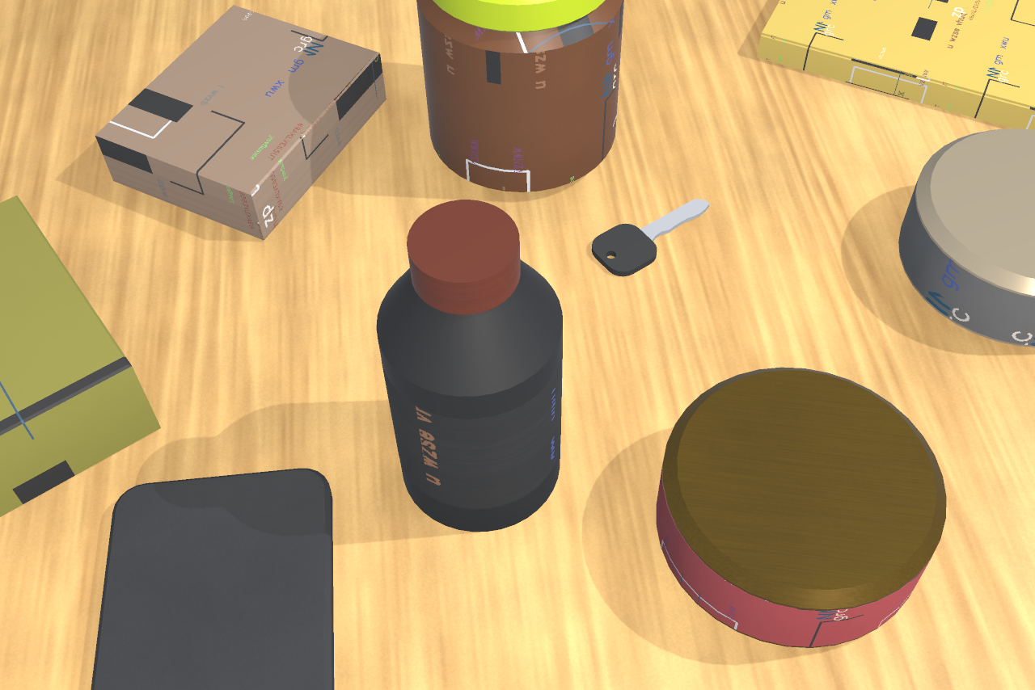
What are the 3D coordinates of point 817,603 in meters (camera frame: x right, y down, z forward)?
(0.085, 0.073, 0.330)

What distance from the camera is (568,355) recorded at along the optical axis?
42.5 centimetres

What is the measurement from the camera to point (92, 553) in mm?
379

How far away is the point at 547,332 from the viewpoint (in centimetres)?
32.7

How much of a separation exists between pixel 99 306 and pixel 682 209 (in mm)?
229

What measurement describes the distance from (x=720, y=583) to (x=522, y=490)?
0.224 ft

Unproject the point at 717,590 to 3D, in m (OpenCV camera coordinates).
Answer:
(0.059, 0.072, 0.344)

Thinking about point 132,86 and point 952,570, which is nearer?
point 952,570

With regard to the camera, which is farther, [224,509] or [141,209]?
[141,209]

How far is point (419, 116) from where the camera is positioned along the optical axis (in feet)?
1.657

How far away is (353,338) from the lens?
43.1 cm

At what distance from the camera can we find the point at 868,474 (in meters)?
0.352

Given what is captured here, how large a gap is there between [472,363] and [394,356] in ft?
0.078

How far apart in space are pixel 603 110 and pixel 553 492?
157 millimetres

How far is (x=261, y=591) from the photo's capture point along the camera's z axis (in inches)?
14.21

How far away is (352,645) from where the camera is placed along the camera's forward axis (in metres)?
0.358

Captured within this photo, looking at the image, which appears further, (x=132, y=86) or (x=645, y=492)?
(x=132, y=86)
